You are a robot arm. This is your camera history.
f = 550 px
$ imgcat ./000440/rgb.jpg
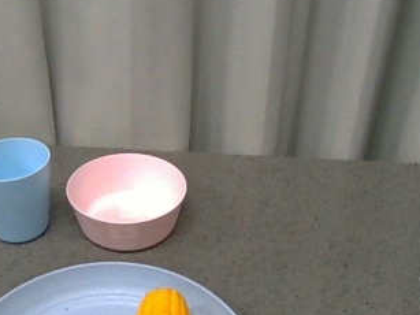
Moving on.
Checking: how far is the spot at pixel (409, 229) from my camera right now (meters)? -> approximately 0.582 m
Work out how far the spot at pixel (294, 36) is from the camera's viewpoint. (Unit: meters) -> approximately 0.652 m
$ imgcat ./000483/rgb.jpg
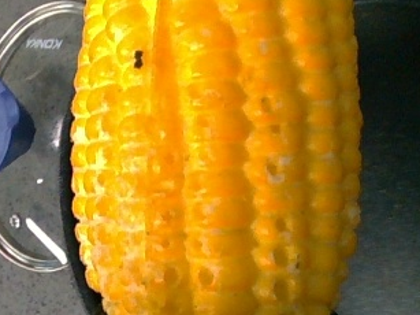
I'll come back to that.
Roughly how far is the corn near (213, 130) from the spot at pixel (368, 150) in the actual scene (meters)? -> approximately 0.170 m
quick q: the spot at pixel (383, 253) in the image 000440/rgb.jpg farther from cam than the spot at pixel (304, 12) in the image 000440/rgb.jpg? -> no
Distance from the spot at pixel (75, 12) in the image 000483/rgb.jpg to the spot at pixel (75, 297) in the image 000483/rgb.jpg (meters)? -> approximately 0.174 m
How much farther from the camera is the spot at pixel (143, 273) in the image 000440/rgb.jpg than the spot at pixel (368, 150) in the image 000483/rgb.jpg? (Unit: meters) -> 0.230 m
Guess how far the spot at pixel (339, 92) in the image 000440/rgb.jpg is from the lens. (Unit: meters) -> approximately 0.671 m
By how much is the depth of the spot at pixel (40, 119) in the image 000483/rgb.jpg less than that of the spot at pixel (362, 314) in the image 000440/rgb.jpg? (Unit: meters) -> 0.131 m
